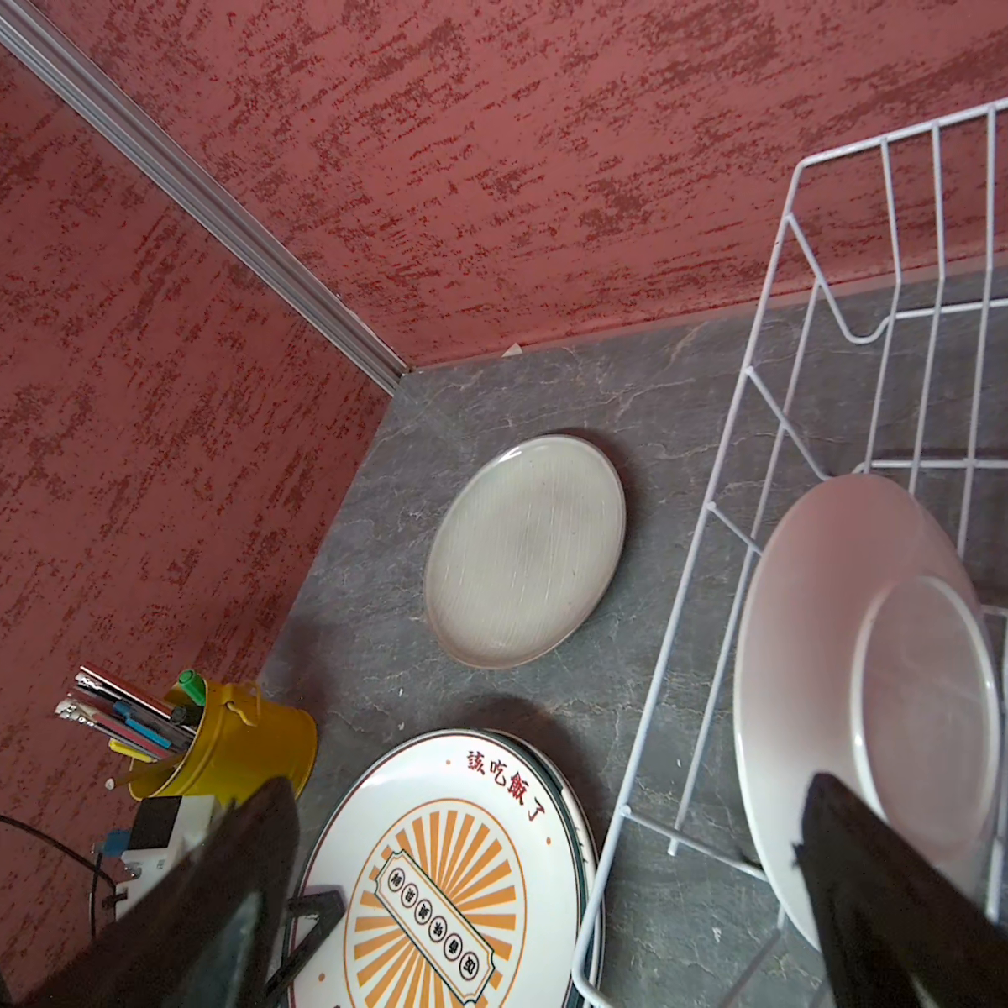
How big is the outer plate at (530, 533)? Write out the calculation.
True size ~ 20.2 cm
Opposite edges: (455, 657), (595, 448)
Size in the image = sqrt((595 - 455)**2 + (657 - 448)**2) = 252 px
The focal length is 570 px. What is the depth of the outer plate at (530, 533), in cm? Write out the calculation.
Distance from the camera = focal length * true size / size in the image = 570 * 20.2 / 252 = 45.7 cm
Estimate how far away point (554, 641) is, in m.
0.420
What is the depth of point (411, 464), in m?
0.678
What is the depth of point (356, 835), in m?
0.409
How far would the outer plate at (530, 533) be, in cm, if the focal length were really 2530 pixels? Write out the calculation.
Distance from the camera = focal length * true size / size in the image = 2530 * 20.2 / 252 = 202.8 cm
